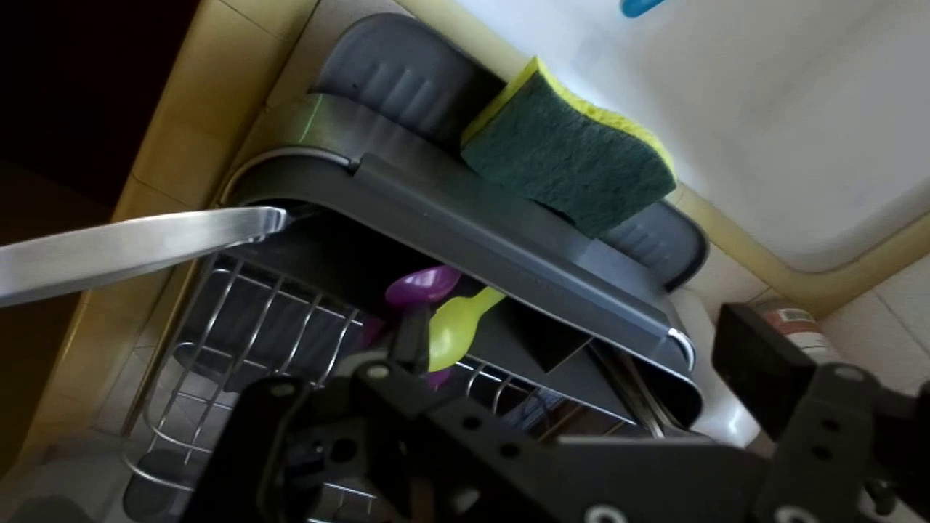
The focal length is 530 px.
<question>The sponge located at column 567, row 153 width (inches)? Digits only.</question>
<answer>2.7</answer>
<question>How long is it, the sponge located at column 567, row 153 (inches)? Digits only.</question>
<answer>4.6</answer>
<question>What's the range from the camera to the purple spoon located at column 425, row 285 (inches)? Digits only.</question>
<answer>10.0</answer>
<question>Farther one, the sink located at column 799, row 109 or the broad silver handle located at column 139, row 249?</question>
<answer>sink</answer>
